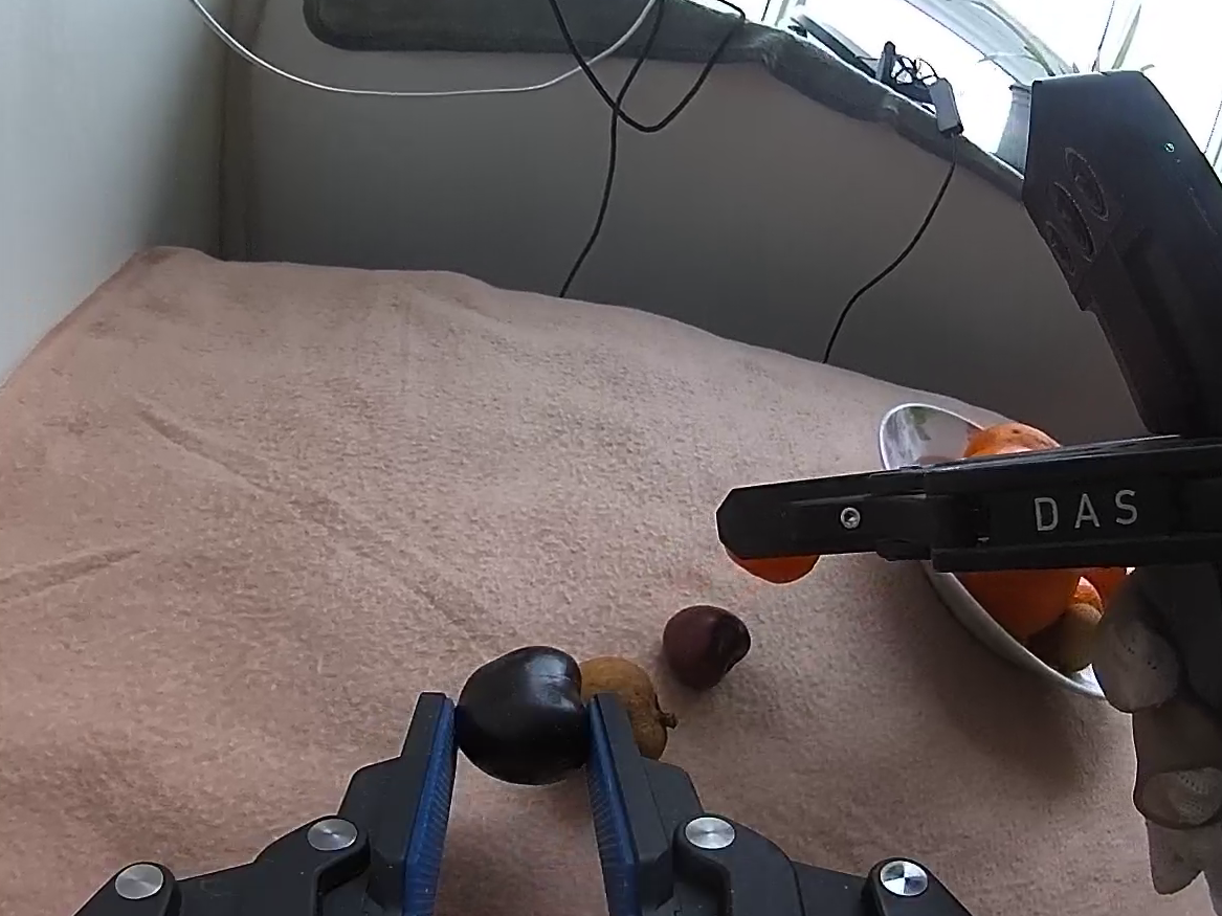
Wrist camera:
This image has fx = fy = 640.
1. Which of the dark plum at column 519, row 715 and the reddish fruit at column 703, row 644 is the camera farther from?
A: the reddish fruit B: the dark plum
A
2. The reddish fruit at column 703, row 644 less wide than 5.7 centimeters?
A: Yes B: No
A
